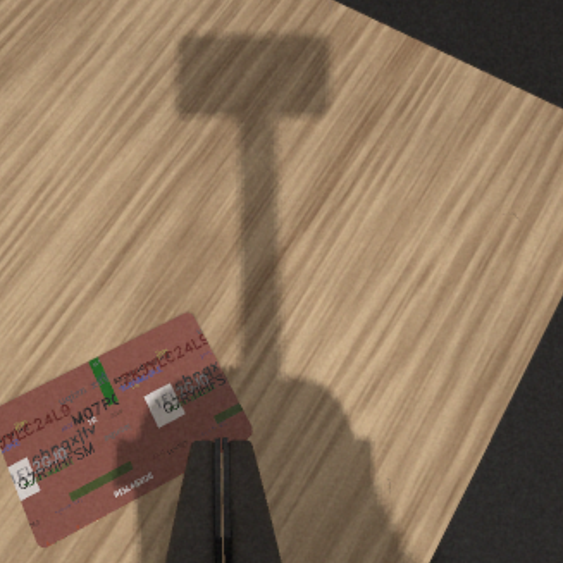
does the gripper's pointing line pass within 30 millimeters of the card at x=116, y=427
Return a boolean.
False

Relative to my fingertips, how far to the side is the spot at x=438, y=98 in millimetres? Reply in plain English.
Roughly 98 millimeters to the right for the spot at x=438, y=98.

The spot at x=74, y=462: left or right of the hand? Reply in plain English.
Going by the photo, left.

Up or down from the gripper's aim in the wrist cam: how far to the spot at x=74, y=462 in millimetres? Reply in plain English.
Just 29 millimeters down.

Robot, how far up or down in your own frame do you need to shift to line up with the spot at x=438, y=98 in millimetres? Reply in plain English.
82 millimeters up in the tool frame.

